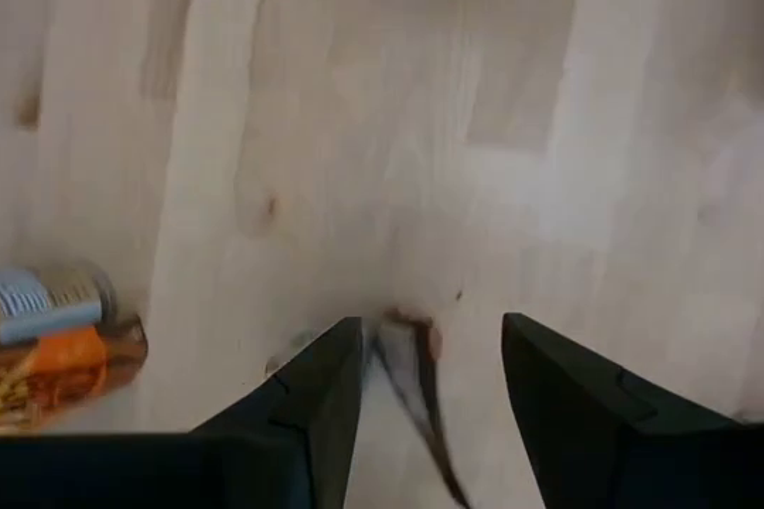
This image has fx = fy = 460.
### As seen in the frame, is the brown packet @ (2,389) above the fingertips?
No

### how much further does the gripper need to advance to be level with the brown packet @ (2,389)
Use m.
Roughly 0.090 meters

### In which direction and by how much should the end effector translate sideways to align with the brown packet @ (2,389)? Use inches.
7.8 inches to the left

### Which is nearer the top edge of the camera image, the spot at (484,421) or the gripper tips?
The gripper tips

